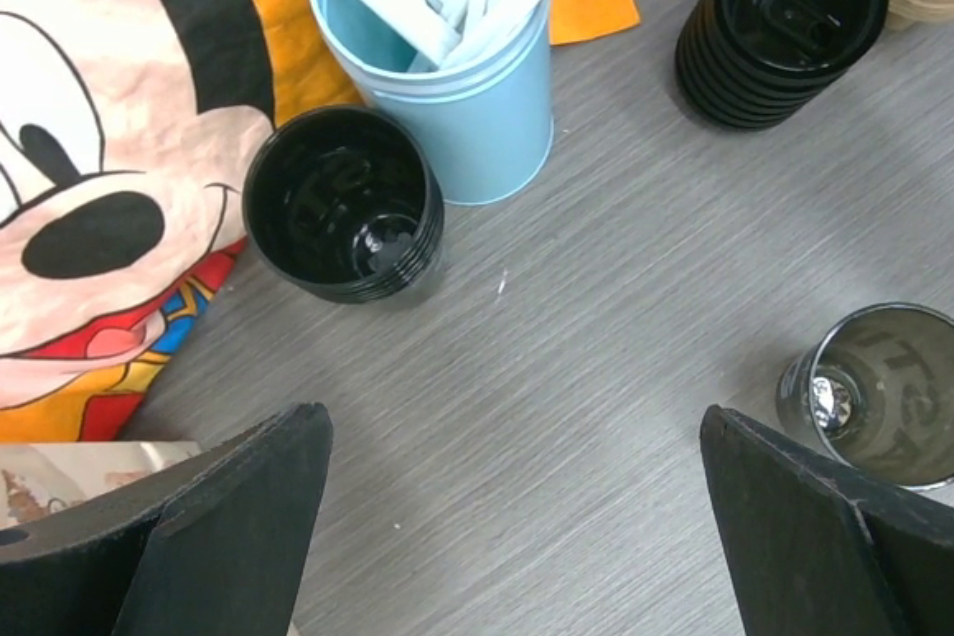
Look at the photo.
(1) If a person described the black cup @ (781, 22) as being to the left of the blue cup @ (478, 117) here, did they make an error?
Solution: Yes.
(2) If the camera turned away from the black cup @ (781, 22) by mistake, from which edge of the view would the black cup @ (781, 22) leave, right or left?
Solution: Right.
